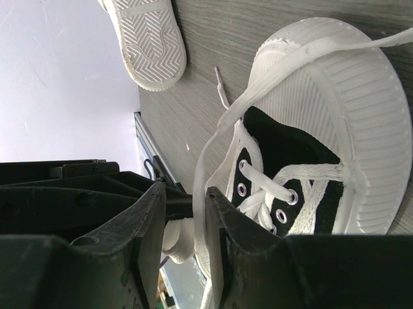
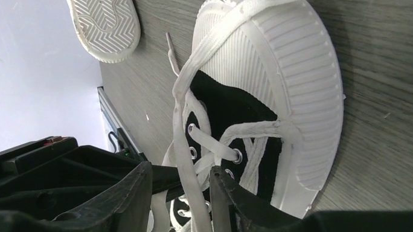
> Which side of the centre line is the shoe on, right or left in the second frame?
left
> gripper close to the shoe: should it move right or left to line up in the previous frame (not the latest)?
left
